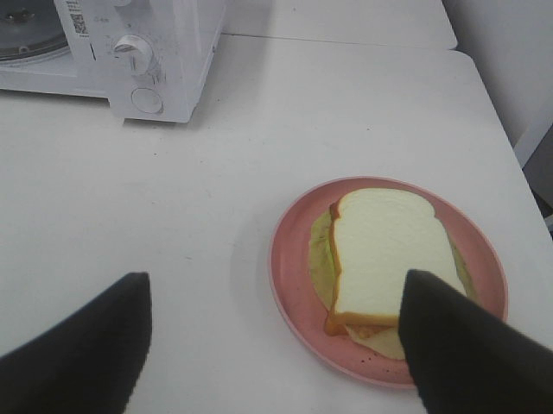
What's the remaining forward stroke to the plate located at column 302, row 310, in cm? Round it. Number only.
21
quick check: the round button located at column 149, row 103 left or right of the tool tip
left
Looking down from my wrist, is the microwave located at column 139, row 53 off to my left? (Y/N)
Y
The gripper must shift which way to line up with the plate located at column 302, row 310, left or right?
right
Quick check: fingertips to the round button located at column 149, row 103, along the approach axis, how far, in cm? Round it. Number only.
41
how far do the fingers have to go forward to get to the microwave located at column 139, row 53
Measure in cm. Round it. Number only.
36
